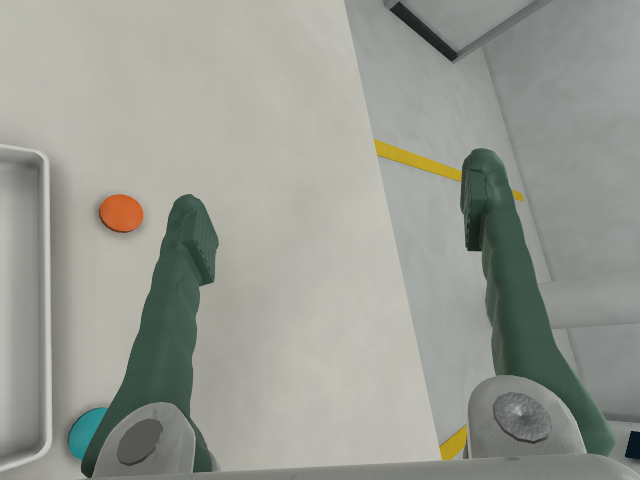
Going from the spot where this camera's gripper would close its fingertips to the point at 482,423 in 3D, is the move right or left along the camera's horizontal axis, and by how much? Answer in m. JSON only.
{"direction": "right", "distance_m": 0.024}

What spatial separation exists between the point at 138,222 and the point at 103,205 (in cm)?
3.1

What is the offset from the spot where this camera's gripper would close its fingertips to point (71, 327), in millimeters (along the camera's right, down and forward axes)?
(-204, 90, 102)

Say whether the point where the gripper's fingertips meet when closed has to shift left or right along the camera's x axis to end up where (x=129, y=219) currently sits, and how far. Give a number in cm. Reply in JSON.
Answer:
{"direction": "left", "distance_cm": 18.1}

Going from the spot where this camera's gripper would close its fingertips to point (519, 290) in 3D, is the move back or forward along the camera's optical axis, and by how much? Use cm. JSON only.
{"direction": "back", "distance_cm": 8.3}

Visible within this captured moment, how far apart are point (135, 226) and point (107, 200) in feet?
0.10

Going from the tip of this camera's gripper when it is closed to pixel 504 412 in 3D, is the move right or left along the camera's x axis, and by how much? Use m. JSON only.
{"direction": "right", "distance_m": 0.029}

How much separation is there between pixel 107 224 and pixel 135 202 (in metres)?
0.03

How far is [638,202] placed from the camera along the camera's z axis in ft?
12.76

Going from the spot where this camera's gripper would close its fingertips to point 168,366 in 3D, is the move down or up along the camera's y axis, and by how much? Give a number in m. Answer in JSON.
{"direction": "down", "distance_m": 0.055}

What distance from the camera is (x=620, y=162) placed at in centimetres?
400.6

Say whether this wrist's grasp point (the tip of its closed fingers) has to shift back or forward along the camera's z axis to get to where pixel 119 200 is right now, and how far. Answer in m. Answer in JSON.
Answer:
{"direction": "forward", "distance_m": 0.143}

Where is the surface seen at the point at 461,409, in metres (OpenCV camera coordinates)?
(0.907, 1.086, 2.219)

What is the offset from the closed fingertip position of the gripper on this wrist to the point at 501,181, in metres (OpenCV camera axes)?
(0.068, -0.004, -0.035)

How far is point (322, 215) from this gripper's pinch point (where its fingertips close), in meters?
0.34

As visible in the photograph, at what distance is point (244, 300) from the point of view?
390 mm

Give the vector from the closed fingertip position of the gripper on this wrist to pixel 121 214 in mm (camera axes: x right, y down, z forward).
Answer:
(-186, -3, 139)

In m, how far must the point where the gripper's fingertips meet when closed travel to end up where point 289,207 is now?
0.30

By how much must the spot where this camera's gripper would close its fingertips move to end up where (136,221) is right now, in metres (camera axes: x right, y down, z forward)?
(-0.177, 0.003, 0.149)

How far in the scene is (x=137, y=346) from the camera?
100mm
